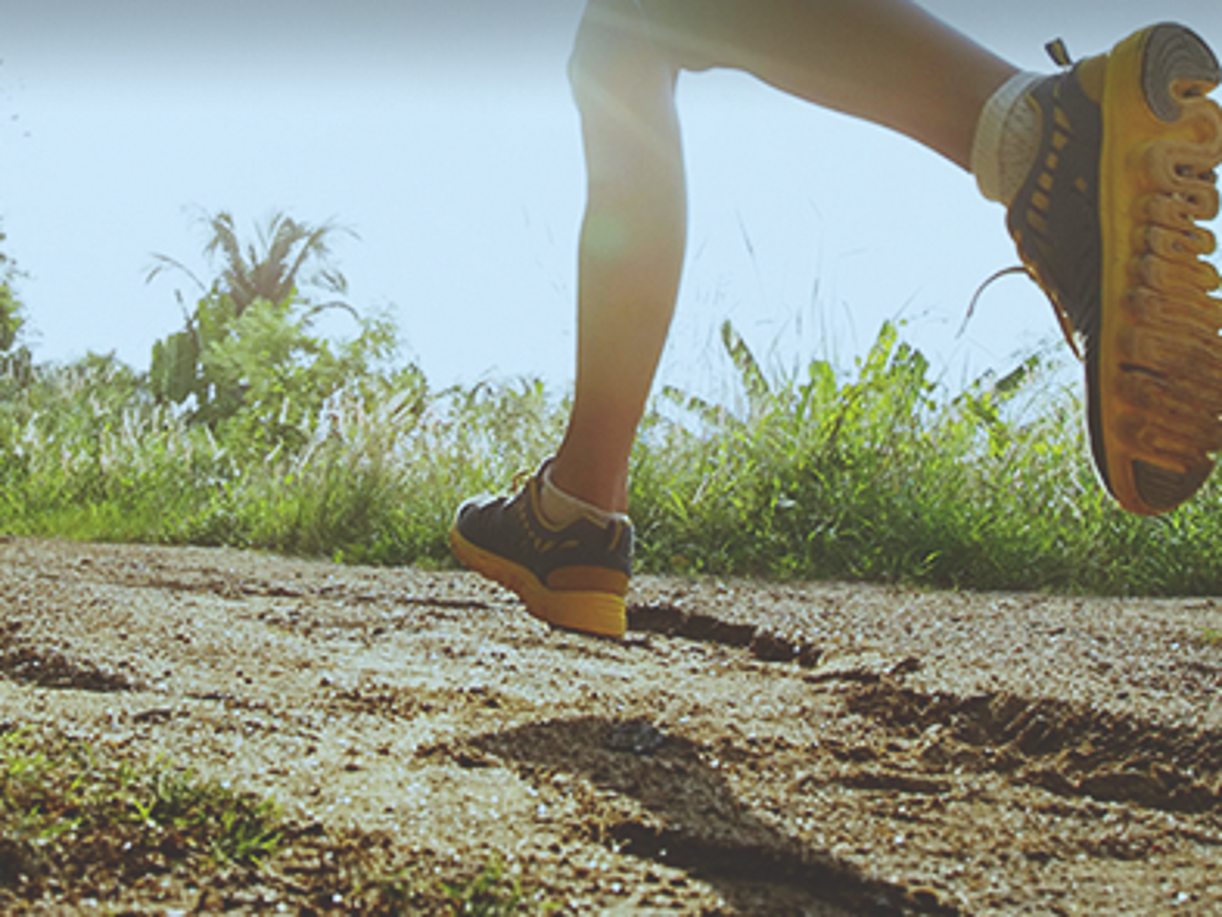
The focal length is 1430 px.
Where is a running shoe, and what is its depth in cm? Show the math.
Position in the image: (1136, 256)
Opposite edges: (1117, 45), (1161, 511)
Size in the image = √((1161 − 1117)² + (511 − 45)²) = 468 px
Actual size ≈ 26.0 cm
Distance = focal length × actual size ÷ size in the image = 1430 × 26.0 ÷ 468 = 79.4 cm
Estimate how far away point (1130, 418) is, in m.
0.786
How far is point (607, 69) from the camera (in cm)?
88.2
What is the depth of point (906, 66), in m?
0.834
